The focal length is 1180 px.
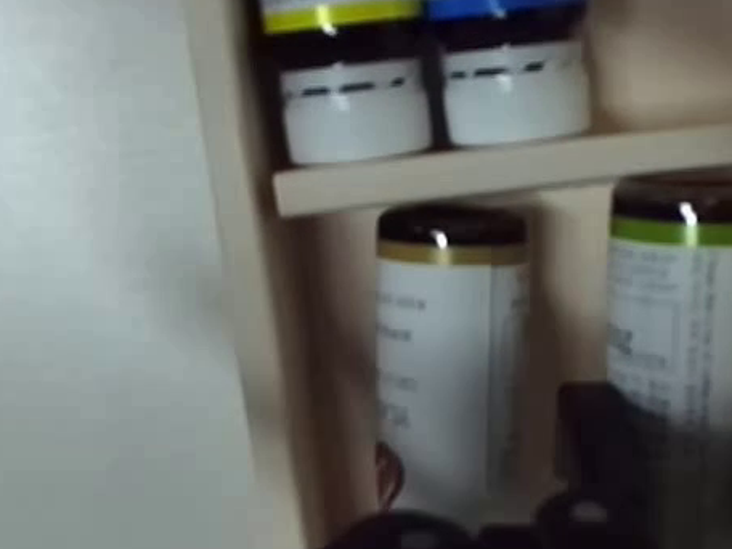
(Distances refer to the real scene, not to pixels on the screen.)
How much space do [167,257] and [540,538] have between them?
0.323 ft

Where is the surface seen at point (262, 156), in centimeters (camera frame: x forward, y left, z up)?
(17.4, 1.5, 1.7)

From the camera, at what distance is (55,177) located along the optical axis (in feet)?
0.65

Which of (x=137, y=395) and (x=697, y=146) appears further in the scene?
(x=137, y=395)

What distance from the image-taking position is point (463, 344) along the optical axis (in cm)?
17.8

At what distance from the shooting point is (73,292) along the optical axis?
203 millimetres

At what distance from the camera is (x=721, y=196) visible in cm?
15.7

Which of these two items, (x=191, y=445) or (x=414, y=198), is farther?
(x=191, y=445)

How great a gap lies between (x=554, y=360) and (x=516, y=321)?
20 mm

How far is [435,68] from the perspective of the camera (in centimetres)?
17.9

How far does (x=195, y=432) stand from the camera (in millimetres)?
206

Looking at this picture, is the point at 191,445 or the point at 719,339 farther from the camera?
the point at 191,445

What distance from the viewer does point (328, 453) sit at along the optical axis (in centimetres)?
20.1

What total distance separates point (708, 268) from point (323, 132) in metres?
0.06

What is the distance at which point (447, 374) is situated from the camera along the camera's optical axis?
0.18 metres

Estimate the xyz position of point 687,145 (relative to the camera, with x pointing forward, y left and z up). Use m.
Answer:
(0.176, -0.049, 0.020)

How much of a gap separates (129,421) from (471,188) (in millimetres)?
75

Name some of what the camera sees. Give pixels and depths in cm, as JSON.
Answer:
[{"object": "gold-banded bottle", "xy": [447, 363], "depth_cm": 17.9}, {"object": "green-banded bottle", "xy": [689, 307], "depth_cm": 15.7}]
